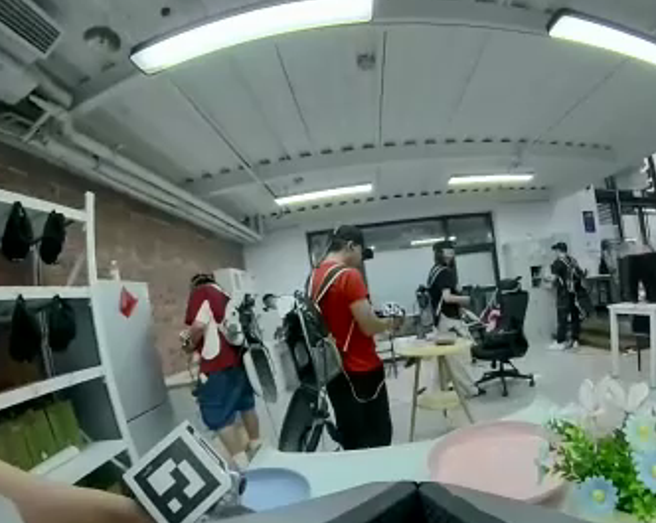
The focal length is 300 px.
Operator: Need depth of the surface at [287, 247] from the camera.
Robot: 506.6 cm
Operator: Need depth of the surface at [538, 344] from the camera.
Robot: 375.8 cm
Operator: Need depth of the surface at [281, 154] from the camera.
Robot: 357.5 cm
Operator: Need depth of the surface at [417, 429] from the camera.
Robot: 204.1 cm
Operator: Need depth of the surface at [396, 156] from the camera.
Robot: 348.5 cm
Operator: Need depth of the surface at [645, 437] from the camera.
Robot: 13.3 cm
